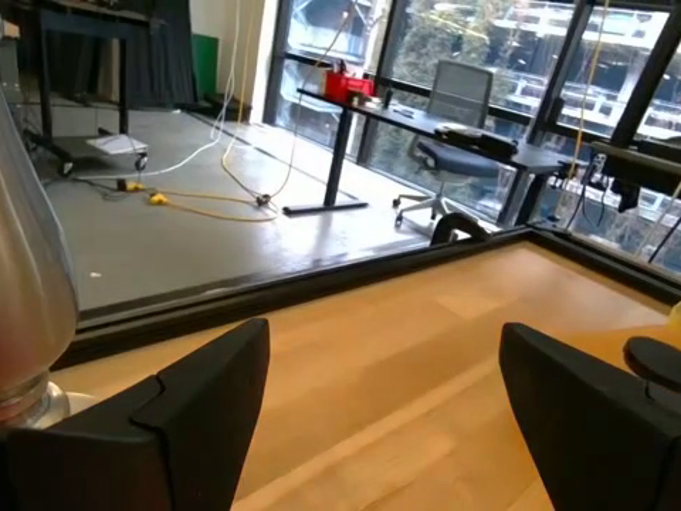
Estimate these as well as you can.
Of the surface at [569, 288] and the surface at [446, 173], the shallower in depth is the surface at [569, 288].
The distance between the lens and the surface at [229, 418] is 3.2 inches.
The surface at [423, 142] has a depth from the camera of 123.5 inches.
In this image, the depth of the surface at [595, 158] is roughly 44.9 inches.
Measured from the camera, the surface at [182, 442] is 2.5 inches away.
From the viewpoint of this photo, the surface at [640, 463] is 2.4 inches away.
